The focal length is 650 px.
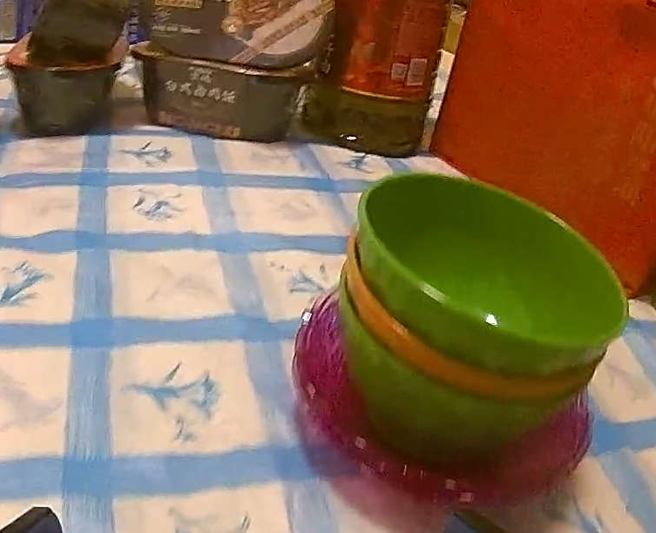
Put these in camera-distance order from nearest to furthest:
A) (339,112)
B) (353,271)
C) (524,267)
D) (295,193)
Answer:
(353,271) < (524,267) < (295,193) < (339,112)

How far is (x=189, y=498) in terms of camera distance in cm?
31.5

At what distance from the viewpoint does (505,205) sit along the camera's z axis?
38.7 cm

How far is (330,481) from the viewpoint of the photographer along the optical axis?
0.34m

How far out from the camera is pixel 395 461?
0.31 meters

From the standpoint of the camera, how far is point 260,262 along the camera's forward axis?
51.7 centimetres

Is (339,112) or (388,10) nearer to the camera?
(388,10)

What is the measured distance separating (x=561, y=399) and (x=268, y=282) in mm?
258

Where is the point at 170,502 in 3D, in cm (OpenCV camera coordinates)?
(-8.0, 12.0, 31.0)

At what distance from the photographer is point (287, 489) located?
33.1 centimetres

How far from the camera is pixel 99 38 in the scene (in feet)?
2.05

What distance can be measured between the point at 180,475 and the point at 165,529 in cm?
3.6

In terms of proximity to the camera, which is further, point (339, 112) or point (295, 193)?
point (339, 112)

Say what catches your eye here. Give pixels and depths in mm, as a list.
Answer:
- red tote bag (591, 95): 598 mm
- blue-checked tablecloth (115, 294): 447 mm
- magenta plate (447, 468): 318 mm
- orange bowl (449, 368): 288 mm
- small dark food tub (64, 86): 633 mm
- green bowl (490, 278): 393 mm

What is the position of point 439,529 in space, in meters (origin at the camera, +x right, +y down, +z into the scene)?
(0.063, 0.140, 0.327)

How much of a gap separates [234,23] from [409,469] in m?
0.53

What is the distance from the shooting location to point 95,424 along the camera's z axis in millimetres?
343

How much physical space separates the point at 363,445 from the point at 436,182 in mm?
159
